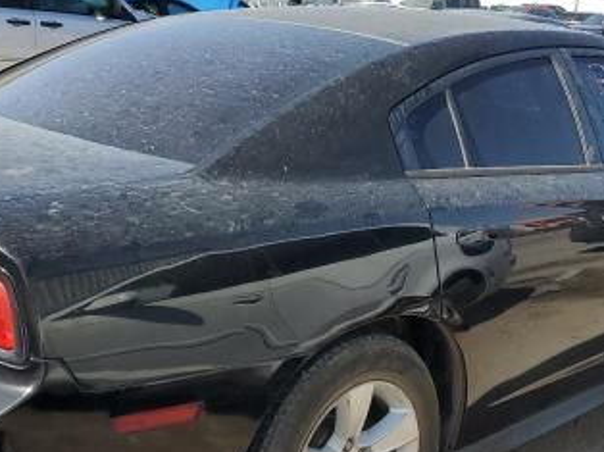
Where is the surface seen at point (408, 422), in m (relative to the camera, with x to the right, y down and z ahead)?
(0.30, 0.55, 2.60)

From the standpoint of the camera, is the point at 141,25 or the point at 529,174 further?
the point at 141,25

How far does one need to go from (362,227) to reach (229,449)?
66cm

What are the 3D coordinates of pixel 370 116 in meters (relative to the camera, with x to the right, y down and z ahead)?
(0.19, -0.30, 2.60)

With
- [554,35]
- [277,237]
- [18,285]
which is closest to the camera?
[18,285]

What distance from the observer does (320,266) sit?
2.28 m

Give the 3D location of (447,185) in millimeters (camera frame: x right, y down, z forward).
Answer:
(414, -114, 2673)

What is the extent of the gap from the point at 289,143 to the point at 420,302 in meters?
0.55

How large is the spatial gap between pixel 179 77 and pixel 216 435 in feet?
3.83

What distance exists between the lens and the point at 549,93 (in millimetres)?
3163

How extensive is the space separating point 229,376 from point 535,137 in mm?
1459

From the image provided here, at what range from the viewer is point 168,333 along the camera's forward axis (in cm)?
200

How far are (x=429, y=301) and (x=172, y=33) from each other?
4.56 ft

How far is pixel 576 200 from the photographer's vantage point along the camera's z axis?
3.00 meters

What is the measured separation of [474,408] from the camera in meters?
2.83

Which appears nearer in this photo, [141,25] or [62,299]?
[62,299]

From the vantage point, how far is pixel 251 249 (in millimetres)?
2161

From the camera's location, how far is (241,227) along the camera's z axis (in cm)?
218

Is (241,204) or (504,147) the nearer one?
(241,204)

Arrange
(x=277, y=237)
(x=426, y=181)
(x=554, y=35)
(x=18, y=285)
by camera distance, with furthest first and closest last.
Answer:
(x=554, y=35) → (x=426, y=181) → (x=277, y=237) → (x=18, y=285)

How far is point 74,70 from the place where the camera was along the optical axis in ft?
10.2

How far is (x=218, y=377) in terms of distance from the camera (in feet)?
6.80

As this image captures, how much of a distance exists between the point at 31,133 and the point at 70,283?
2.72 feet
